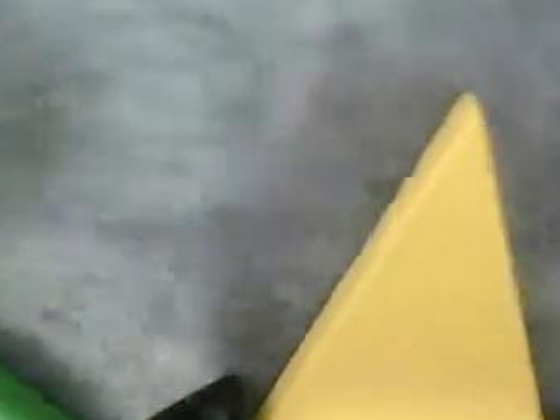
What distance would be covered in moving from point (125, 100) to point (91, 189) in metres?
0.014

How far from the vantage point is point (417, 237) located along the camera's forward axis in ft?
0.329

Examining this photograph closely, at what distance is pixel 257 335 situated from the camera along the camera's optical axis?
0.111 m

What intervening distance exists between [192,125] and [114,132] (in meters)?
0.010

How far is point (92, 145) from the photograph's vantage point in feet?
0.326

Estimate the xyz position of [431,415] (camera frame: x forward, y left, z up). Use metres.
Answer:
(0.108, -0.022, -0.030)

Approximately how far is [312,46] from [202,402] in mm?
53

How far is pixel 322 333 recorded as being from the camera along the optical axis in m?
0.107

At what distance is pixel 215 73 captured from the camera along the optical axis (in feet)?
0.311

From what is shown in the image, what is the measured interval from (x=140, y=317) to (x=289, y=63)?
0.044m

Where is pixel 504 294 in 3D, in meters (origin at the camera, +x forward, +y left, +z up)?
(0.102, -0.031, -0.012)

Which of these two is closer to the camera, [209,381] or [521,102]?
[521,102]

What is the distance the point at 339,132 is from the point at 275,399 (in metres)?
0.041

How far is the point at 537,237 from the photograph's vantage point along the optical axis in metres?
0.102

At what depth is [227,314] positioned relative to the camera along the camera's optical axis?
11.0 centimetres

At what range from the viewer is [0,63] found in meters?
0.095

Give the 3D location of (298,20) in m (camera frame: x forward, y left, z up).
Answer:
(0.092, -0.002, 0.023)

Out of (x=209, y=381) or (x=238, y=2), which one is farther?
(x=209, y=381)

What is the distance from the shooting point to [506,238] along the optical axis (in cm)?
10.1

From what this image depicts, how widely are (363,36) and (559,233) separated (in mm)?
38
